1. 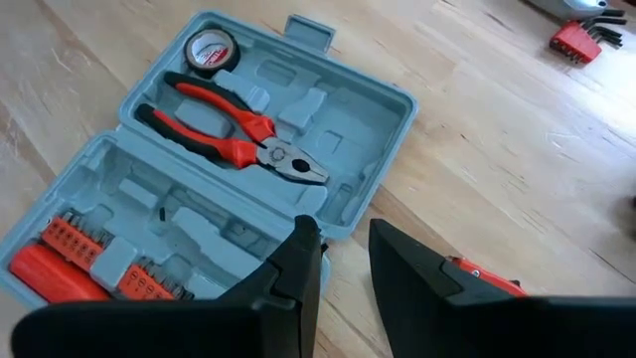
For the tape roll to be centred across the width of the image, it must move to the right.
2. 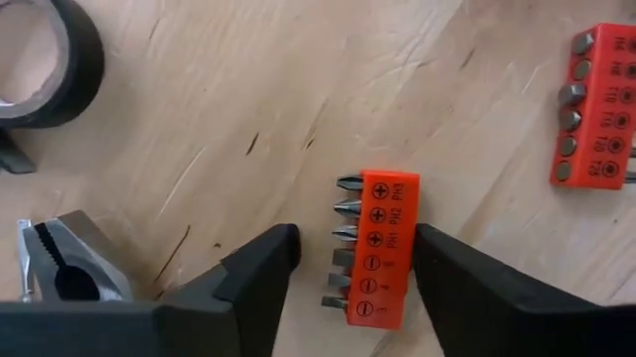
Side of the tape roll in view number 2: left.
